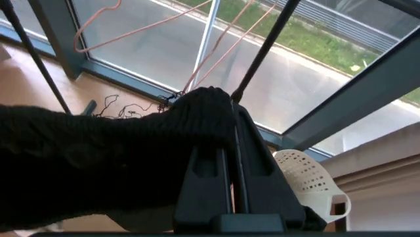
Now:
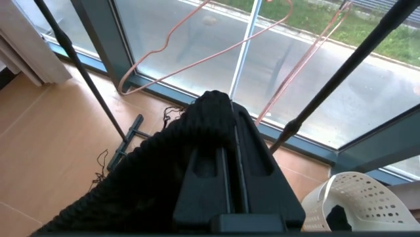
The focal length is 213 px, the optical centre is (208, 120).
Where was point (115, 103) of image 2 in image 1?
[65, 89]
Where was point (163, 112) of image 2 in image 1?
[118, 99]
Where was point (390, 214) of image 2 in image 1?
[319, 184]
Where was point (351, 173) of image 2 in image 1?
[290, 151]
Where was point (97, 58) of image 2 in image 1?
[45, 40]
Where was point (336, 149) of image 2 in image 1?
[281, 134]
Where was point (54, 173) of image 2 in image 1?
out of view
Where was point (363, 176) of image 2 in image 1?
[299, 153]
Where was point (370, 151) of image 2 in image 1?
[305, 132]
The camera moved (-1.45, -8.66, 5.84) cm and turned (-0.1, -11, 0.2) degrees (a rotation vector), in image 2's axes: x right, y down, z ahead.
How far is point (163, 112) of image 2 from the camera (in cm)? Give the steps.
Same point in image 1: (118, 99)
Lens distortion: small
With the camera's turn undone = (118, 99) rotated by (0.1, 11, -0.2) degrees = (163, 100)
Parallax in y = 100 - 112 = -12 px
Pixels from centre = 100 - 120 = -20 px
Depth = (focal length * move down - pixels from centre * move ahead) / parallax = (213 * (-8.66) - (-20) * 5.84) / (-12) = (-1844.58 - (-116.8)) / (-12) = -1727.78 / (-12) = 144.0 cm
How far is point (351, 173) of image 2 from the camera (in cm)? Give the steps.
Same point in image 1: (290, 151)
Lens distortion: small
With the camera's turn undone = (290, 151) rotated by (0.1, 11, -0.2) degrees = (341, 153)
Parallax in y = 153 - 173 = -20 px
Pixels from centre = 153 - 120 = 33 px
Depth = (focal length * move down - pixels from centre * move ahead) / parallax = (213 * (-8.66) - 33 * 5.84) / (-20) = (-1844.58 - 192.72) / (-20) = -2037.3 / (-20) = 101.9 cm
